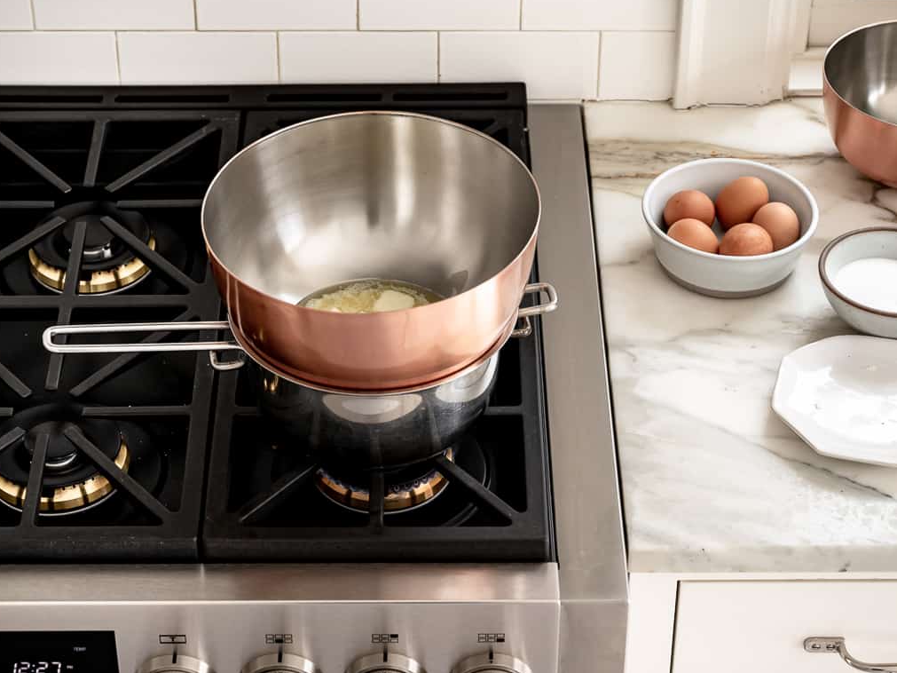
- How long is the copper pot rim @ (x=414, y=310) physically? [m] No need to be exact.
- Maybe 0.3m.
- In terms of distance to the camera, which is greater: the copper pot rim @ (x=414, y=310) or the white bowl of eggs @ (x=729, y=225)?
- It would be the white bowl of eggs.
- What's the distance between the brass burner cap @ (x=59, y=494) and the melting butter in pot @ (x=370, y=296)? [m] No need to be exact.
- Looks like 0.3m.
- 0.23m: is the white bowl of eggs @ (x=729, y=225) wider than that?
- no
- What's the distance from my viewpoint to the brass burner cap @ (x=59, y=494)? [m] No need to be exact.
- I'd estimate 1.7m.
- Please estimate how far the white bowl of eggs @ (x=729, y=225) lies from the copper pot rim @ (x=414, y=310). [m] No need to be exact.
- Estimated: 0.5m.
